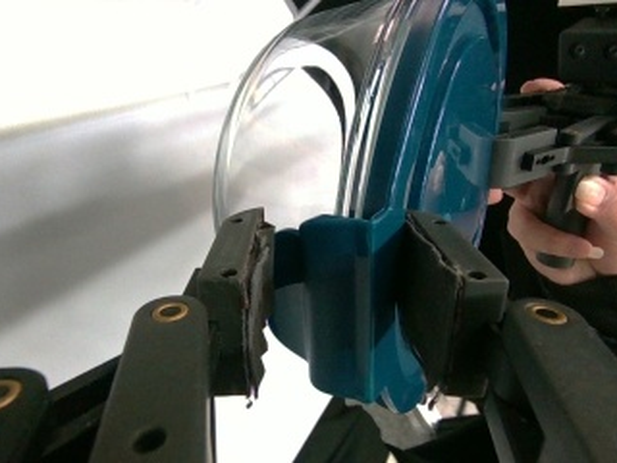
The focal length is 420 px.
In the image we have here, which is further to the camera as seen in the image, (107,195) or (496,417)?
(107,195)

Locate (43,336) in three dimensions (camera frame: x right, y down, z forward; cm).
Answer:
(-13.1, 5.2, 20.0)

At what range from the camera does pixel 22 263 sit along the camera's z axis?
0.204 meters

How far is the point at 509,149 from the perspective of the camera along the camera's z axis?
0.640 feet

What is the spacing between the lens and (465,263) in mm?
79

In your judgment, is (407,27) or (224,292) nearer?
(224,292)

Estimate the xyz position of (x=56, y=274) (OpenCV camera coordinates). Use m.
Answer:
(-0.133, 0.023, 0.214)

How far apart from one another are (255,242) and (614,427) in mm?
67

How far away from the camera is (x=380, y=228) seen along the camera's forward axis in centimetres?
9.5

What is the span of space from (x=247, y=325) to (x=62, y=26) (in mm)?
275

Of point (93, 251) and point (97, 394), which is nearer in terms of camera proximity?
point (97, 394)

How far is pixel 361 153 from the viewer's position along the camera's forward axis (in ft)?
0.334

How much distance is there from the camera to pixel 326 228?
96mm

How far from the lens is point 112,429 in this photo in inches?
1.83

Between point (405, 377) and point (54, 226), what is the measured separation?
7.79 inches

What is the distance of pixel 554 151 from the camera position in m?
0.204

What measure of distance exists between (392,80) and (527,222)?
0.206 meters

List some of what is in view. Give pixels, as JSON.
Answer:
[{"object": "clear bowl", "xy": [292, 145]}, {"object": "teal lid", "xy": [446, 116]}]
